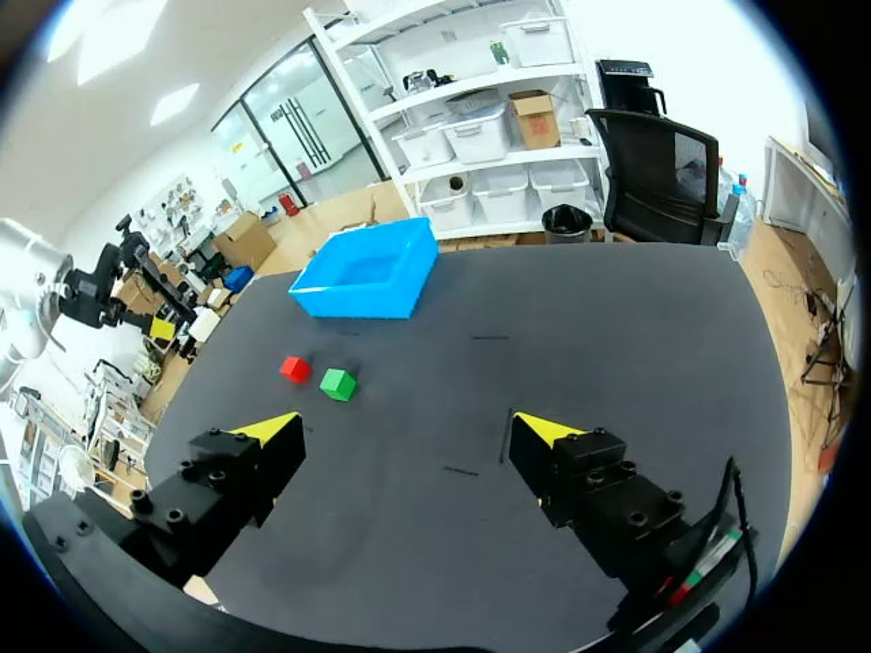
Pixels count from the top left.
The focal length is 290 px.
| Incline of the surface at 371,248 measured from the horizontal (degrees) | 83 degrees |
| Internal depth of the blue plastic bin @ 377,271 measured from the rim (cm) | 7.0 centimetres |
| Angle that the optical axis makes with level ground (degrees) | 45 degrees |
